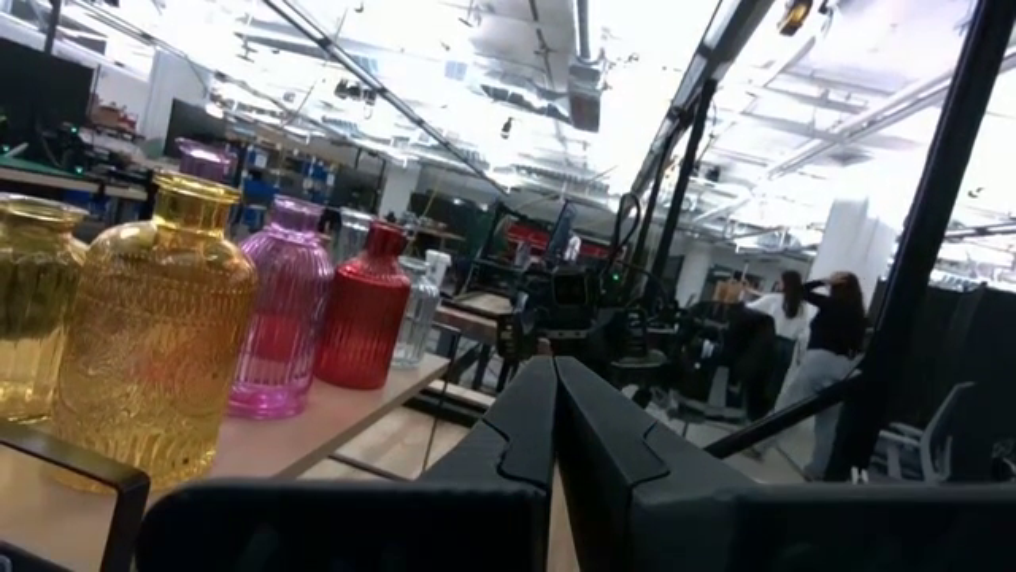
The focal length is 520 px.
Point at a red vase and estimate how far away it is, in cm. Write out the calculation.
Pixel: (369, 283)
Edge pixels: (343, 387), (388, 224)
Size in pixels = sqrt((388 - 343)^2 + (387 - 224)^2) = 169 px
True size: about 12.7 cm
Distance = focal length * true size / size in pixels = 520 * 12.7 / 169 = 39.1 cm
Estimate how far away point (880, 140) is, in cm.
422.6
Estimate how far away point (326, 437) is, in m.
0.304
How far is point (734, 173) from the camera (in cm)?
460.8
